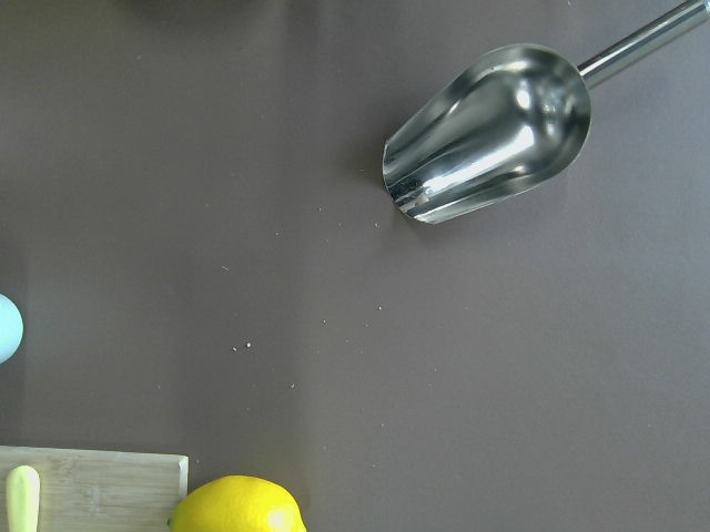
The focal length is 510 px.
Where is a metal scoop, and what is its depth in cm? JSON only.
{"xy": [506, 126], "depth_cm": 36.3}
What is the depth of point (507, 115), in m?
0.363
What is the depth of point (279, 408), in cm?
38.7
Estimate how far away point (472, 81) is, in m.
0.359
